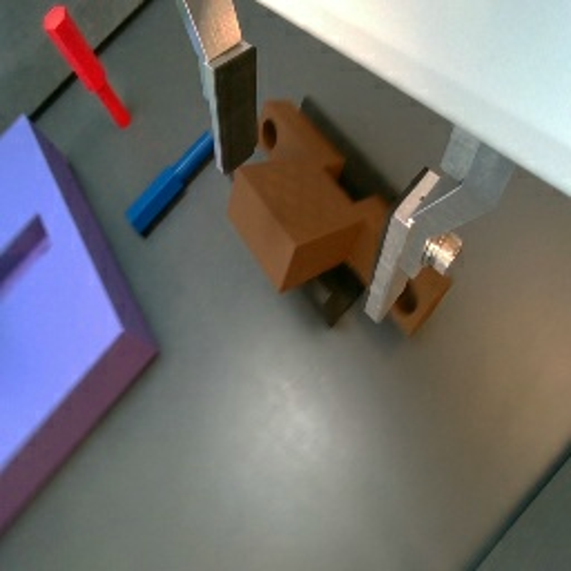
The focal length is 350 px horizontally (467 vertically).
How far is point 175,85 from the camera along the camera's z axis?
0.39m

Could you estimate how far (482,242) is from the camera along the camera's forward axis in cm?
26.9

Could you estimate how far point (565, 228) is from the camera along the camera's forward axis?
0.846 feet

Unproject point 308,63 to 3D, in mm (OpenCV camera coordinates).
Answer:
(31, -172, 355)

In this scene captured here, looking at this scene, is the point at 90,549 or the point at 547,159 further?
the point at 90,549

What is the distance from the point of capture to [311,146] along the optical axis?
0.27 metres

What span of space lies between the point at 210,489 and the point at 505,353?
22.7cm

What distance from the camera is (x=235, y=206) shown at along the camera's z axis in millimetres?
231

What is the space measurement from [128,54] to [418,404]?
43.1 cm

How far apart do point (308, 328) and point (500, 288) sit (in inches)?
5.69

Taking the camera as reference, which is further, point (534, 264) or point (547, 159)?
point (534, 264)

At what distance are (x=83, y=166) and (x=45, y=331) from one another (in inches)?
6.96

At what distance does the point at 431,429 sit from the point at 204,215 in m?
0.24

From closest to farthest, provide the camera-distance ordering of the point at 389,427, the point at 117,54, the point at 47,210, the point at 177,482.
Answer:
the point at 389,427, the point at 177,482, the point at 47,210, the point at 117,54

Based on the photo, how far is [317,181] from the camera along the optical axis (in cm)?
24.6

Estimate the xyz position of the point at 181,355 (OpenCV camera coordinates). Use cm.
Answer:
(-8.3, 4.4, 29.9)

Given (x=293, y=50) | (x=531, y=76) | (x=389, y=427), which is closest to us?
(x=531, y=76)

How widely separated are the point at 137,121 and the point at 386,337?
1.040 ft

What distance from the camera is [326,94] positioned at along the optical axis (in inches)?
13.35

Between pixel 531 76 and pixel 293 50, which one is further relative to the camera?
pixel 293 50

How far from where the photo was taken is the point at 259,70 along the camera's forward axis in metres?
0.37

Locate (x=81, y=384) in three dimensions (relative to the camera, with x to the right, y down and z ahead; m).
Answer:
(-0.146, 0.054, 0.256)

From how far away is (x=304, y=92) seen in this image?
13.63 inches
